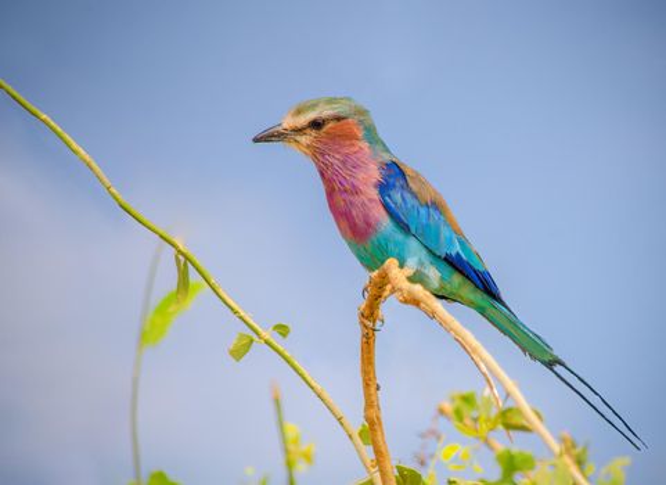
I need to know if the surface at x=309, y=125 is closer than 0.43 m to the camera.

No

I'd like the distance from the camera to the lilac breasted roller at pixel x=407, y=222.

0.733 m.

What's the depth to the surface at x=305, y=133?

0.760 m from the camera.

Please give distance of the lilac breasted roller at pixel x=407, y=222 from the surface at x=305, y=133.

approx 0.098 m

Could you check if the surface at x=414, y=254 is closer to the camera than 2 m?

Yes

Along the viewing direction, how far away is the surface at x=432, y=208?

About 0.763 m.

